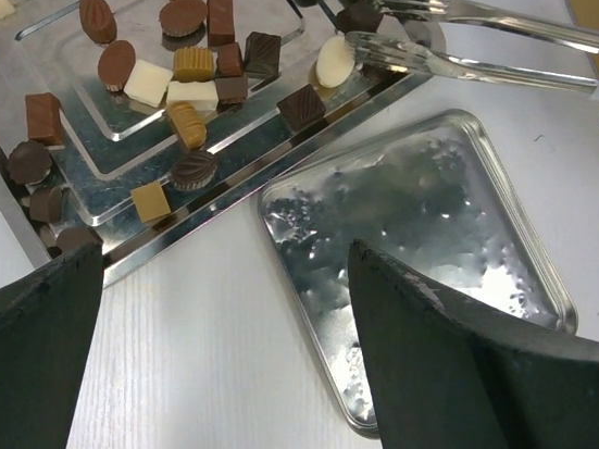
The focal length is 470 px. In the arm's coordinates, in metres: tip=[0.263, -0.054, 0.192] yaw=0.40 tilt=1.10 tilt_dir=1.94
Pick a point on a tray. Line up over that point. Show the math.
Tray: pixel (410, 192)
Where the gripper would land: (210, 273)
Offset right in the image ≈ 0.148 m
Offset up in the image ≈ 0.057 m
Image right, in the arm's axes = (cos(yaw), sin(yaw)) = (cos(0.40), sin(0.40)) = (0.921, 0.389)
Image up, in the arm's axes = (-sin(yaw), cos(yaw)) = (-0.389, 0.921)
Move = offset right × image right + offset up × image up = 0.148 × (0.921, 0.389) + 0.057 × (-0.389, 0.921) = (0.114, 0.110) m
Target = tip + move = (0.263, -0.054) + (0.114, 0.110) = (0.377, 0.056) m
Length of the move = √(0.114² + 0.110²) = 0.158 m
Lined up already (within 0.02 m)? 0.158 ≥ 0.02, so no
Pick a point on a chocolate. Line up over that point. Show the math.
Chocolate: pixel (96, 16)
Where the gripper would land: (210, 273)
Offset right in the image ≈ -0.083 m
Offset up in the image ≈ 0.182 m
Image right, in the arm's axes = (cos(yaw), sin(yaw)) = (cos(0.40), sin(0.40)) = (0.921, 0.389)
Image up, in the arm's axes = (-sin(yaw), cos(yaw)) = (-0.389, 0.921)
Move = offset right × image right + offset up × image up = -0.083 × (0.921, 0.389) + 0.182 × (-0.389, 0.921) = (-0.147, 0.135) m
Target = tip + move = (0.263, -0.054) + (-0.147, 0.135) = (0.116, 0.081) m
Length of the move = √((-0.147)² + 0.135²) = 0.200 m
Lined up already (within 0.02 m)? 0.200 ≥ 0.02, so no
